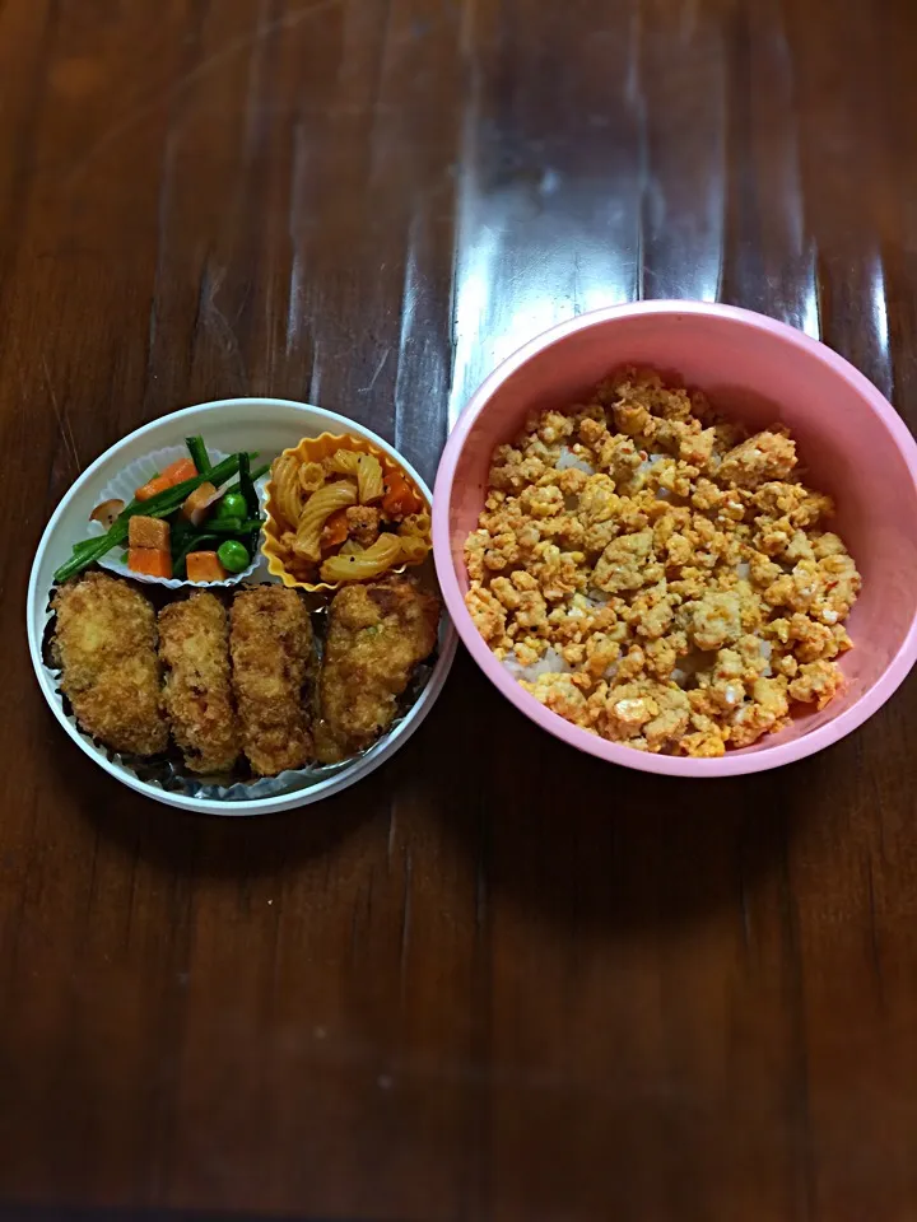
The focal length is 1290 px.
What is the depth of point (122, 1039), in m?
0.384
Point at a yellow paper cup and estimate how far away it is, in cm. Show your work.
Pixel: (283, 527)
Edge pixels: (269, 572), (366, 441)
Span in the image = √((366 - 269)² + (572 - 441)²) = 163 px
Physical span ≈ 5.0 cm
Distance = focal length × physical span / span in the image = 1290 × 5.0 / 163 = 39.6 cm
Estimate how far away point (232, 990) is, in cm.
38.5
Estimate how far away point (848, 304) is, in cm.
43.0
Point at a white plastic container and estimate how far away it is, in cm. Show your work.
Pixel: (222, 437)
Edge pixels: (164, 418), (283, 807)
Span in the image = √((283 - 164)² + (807 - 418)²) = 407 px
Physical span ≈ 12.8 cm
Distance = focal length × physical span / span in the image = 1290 × 12.8 / 407 = 40.6 cm
